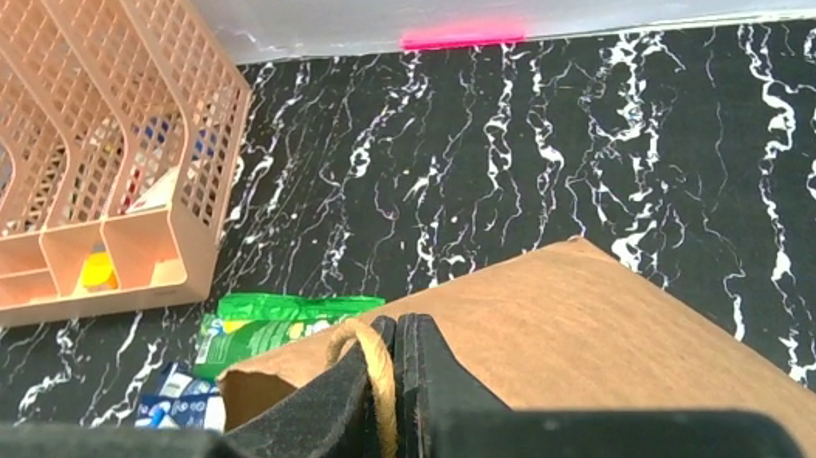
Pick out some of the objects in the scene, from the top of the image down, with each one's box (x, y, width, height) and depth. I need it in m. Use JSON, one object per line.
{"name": "green plastic packet", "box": [194, 292, 190, 89], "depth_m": 0.595}
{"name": "blue packet", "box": [135, 362, 91, 70], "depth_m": 0.523}

